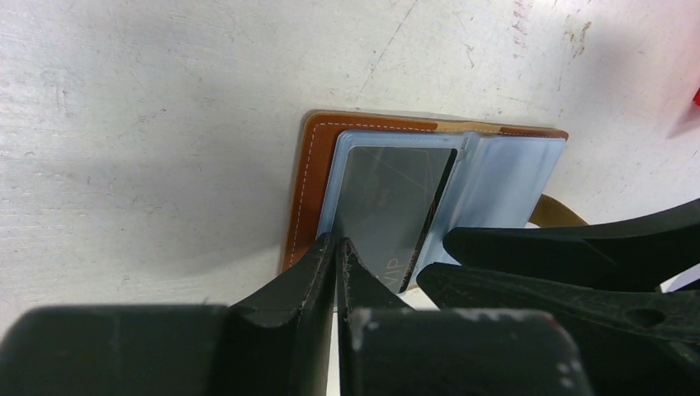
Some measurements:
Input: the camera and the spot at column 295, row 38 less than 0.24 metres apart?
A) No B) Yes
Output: B
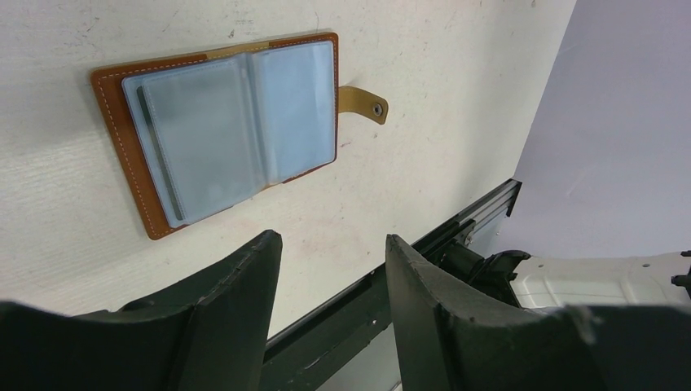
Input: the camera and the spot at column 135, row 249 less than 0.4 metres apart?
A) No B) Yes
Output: B
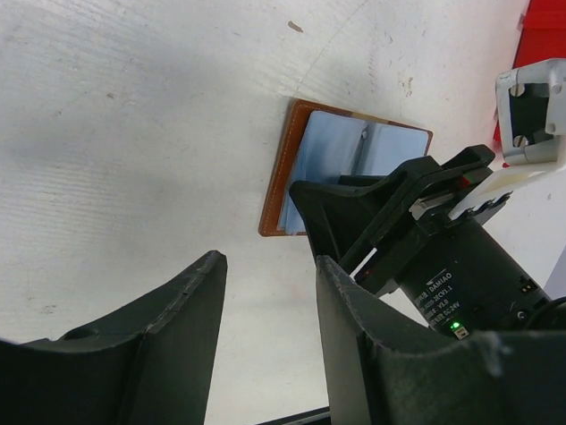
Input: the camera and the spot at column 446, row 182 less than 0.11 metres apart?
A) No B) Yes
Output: A
